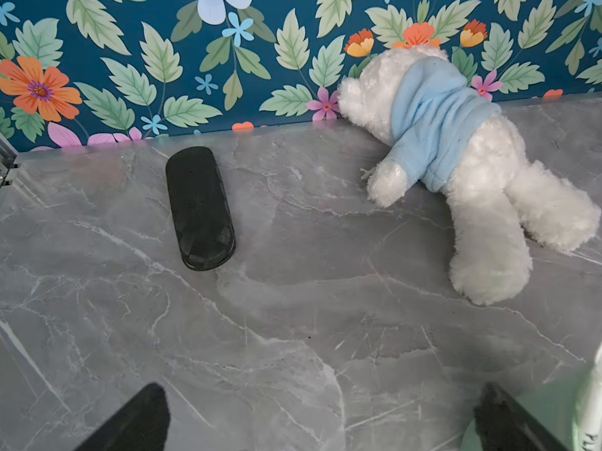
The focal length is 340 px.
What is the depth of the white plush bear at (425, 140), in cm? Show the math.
Physical size ≈ 25.5 cm
Opposite edges: (361, 72), (527, 247)
Apparent size = √((527 - 361)² + (247 - 72)²) = 241 px
Depth = focal length · physical size / apparent size = 340 · 25.5 / 241 = 36.0 cm
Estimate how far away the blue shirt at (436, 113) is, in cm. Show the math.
Physical size ≈ 11.4 cm
Opposite edges: (398, 164), (464, 77)
Apparent size = √((464 - 398)² + (164 - 77)²) = 109 px
Depth = focal length · physical size / apparent size = 340 · 11.4 / 109 = 35.6 cm
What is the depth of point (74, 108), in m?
0.45
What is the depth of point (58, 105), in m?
0.45
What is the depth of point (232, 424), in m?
0.29
